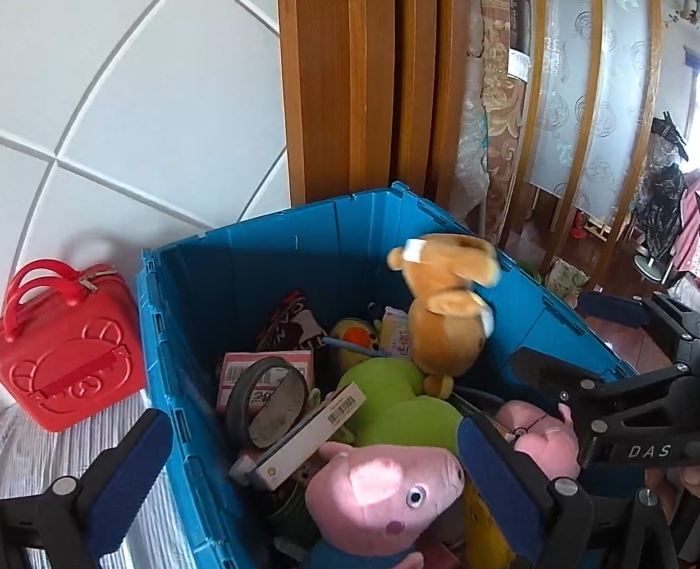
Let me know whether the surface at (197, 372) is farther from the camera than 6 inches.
yep
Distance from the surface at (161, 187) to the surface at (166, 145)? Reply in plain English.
Somewhere around 3.3 inches.
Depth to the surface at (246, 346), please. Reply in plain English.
It's 21.0 inches away.
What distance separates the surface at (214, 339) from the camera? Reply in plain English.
The depth is 19.5 inches.
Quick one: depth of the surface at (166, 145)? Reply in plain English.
The camera is 20.8 inches from the surface at (166, 145).
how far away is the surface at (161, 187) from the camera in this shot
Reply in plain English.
It's about 22.2 inches away.
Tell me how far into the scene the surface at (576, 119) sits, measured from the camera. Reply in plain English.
Its depth is about 37.4 inches.
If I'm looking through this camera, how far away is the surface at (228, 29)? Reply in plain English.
It's roughly 19.0 inches from the lens.
